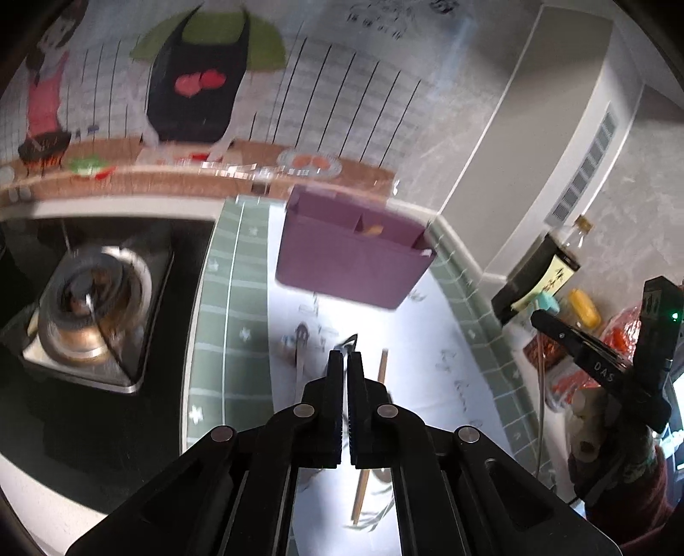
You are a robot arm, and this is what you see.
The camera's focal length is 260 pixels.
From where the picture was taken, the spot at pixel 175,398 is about 192 millimetres away.
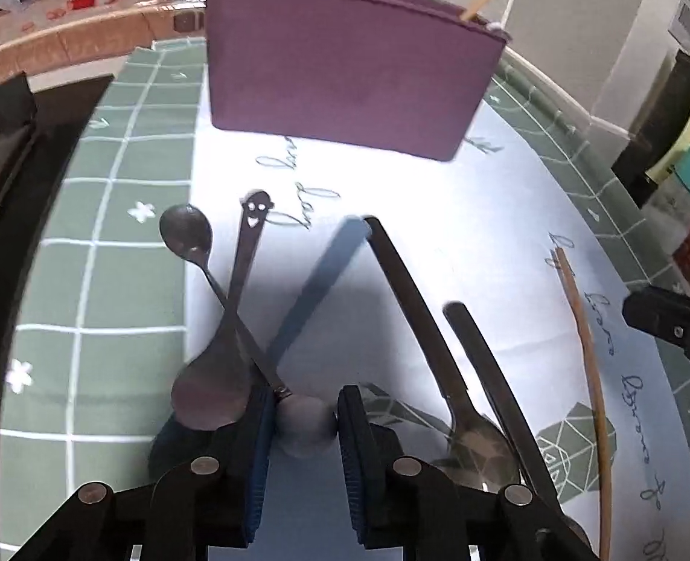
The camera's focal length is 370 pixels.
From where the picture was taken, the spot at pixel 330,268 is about 178 millimetres away.
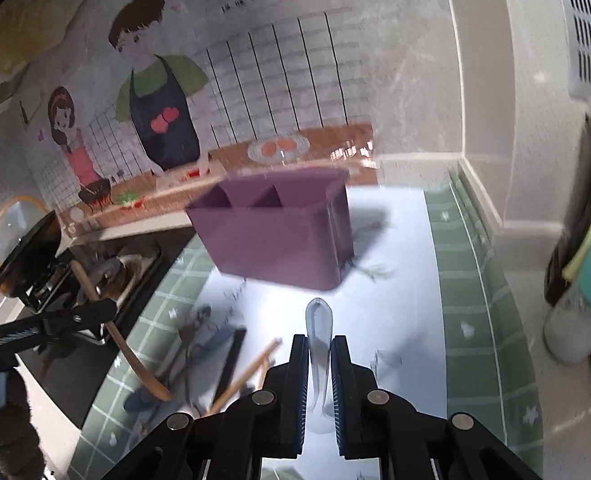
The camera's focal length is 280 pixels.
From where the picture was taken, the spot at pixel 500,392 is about 152 millimetres away.
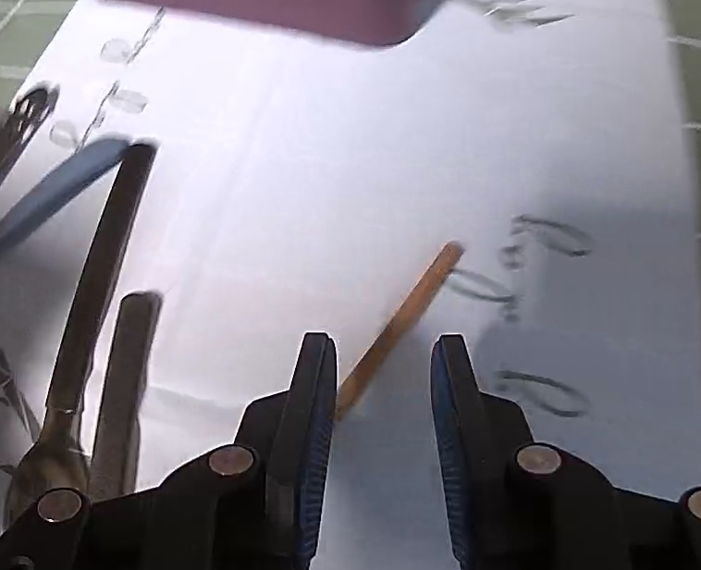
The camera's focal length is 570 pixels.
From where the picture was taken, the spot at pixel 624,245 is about 164 millimetres away.
